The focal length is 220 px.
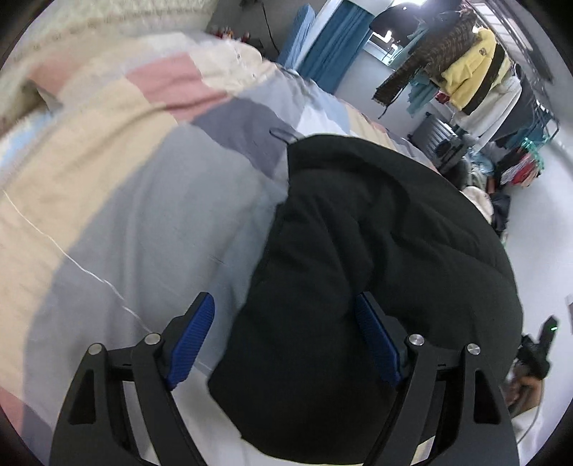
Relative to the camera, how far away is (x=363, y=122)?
2.194 ft

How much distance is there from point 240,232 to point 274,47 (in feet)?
4.282

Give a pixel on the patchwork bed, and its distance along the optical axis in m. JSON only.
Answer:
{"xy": [125, 215], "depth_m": 0.164}

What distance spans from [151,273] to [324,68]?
2120 millimetres

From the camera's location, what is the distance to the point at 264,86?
477 millimetres

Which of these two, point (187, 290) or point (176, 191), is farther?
point (176, 191)

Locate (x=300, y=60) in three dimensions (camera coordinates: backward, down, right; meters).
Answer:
(-1.369, -1.425, 0.135)

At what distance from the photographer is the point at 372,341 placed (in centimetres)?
8.4

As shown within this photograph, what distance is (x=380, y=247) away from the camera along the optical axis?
0.418 ft

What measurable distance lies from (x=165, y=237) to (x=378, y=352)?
17.9 centimetres

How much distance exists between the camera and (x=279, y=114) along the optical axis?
1.380 feet

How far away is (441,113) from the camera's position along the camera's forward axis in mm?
1580

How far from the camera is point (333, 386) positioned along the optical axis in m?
0.090

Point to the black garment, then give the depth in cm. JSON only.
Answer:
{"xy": [359, 251], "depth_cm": 12.8}

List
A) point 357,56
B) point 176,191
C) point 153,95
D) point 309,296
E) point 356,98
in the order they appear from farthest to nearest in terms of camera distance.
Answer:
point 356,98 → point 357,56 → point 153,95 → point 176,191 → point 309,296

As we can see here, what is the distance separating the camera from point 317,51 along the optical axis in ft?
4.631

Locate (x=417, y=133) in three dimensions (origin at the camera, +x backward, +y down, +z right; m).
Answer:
(-1.803, -1.069, 1.392)

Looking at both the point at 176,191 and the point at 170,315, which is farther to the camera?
the point at 176,191

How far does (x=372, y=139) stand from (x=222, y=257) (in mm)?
634
